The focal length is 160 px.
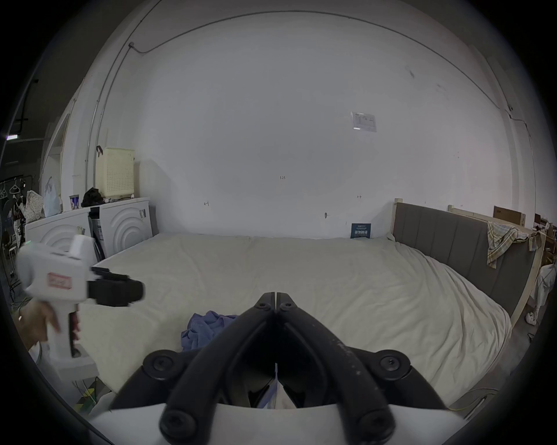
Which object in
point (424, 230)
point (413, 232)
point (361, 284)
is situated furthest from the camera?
point (413, 232)

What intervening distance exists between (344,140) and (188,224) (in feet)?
4.910

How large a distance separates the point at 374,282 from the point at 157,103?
233.3 centimetres

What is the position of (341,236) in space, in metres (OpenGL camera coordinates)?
(0.503, -0.108, -1.262)

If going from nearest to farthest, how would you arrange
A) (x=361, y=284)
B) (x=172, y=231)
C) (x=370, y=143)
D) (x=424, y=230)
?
1. (x=361, y=284)
2. (x=424, y=230)
3. (x=370, y=143)
4. (x=172, y=231)

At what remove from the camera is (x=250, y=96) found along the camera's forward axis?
1089mm

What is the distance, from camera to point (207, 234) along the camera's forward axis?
124.0 centimetres

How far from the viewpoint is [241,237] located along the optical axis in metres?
1.213

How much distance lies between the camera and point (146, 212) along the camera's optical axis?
1.182 metres

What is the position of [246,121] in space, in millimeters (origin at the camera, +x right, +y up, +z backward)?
(-260, 811, -1139)

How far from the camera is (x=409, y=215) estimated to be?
902mm

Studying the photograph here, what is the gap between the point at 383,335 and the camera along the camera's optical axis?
1.056 feet

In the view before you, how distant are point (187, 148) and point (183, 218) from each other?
63.2 centimetres

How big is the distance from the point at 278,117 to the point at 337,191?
742mm

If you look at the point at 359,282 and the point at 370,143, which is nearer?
the point at 359,282

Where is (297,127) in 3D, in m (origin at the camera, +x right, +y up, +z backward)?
(0.142, 0.734, -1.125)

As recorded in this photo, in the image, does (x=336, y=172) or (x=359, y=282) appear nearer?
(x=359, y=282)

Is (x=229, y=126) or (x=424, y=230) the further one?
(x=229, y=126)

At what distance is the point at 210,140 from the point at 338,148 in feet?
3.413

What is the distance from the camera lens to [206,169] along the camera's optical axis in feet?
4.062

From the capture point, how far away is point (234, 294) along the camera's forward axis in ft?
1.756

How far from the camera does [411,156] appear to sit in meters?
1.073

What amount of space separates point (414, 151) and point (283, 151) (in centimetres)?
120.3
